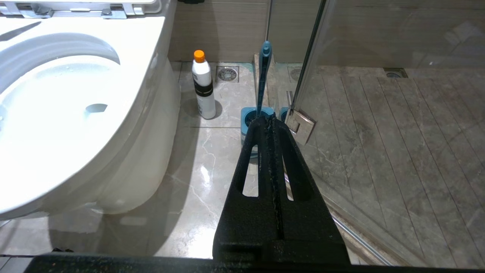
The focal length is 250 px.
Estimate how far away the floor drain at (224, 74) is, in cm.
109.5
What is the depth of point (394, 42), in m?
0.327
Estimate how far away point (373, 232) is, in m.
0.697
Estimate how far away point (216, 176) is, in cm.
82.6
